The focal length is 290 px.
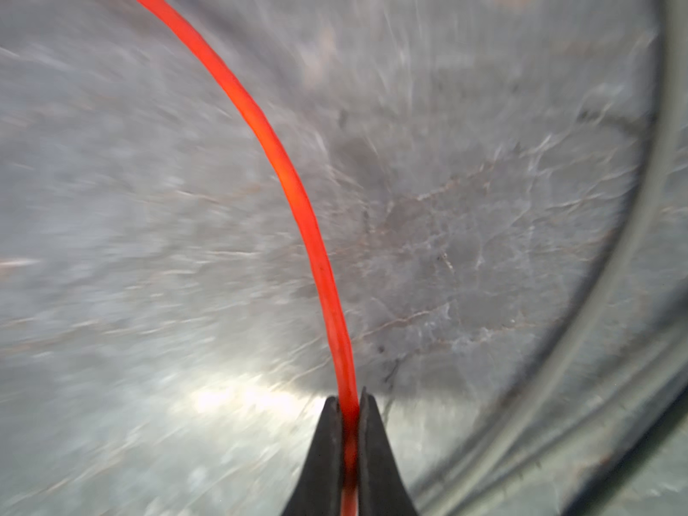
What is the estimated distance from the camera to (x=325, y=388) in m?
0.12

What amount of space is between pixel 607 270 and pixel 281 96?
0.14 metres

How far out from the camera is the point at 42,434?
0.13m

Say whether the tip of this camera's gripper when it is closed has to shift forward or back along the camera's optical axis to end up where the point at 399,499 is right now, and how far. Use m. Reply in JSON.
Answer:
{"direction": "back", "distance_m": 0.041}

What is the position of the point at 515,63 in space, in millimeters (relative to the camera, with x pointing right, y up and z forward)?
(64, 68, 106)

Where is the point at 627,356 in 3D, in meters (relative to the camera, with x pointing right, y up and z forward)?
(0.111, -0.036, 0.113)

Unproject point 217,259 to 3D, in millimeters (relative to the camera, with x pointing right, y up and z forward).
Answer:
(-51, -1, 119)

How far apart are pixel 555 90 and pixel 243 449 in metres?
0.18

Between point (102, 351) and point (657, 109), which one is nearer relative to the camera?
point (657, 109)

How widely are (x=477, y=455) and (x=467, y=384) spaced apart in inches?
1.12

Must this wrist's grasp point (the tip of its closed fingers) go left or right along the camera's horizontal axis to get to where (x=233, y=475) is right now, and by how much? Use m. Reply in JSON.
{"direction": "left", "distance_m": 0.048}

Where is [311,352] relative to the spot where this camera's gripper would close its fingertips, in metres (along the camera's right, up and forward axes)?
(-0.013, 0.011, 0.025)

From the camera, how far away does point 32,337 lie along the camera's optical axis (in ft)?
0.42

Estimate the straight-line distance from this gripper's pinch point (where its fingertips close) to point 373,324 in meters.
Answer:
0.03

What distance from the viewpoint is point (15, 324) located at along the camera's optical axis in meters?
0.13

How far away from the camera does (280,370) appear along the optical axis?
122 mm

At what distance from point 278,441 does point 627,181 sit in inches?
6.64

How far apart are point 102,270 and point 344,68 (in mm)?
125

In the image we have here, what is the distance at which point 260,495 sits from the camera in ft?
0.42

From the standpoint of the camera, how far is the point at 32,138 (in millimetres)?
119

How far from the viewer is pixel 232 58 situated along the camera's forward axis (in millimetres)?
111

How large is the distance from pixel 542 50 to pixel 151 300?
0.18m

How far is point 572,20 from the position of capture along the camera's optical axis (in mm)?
103
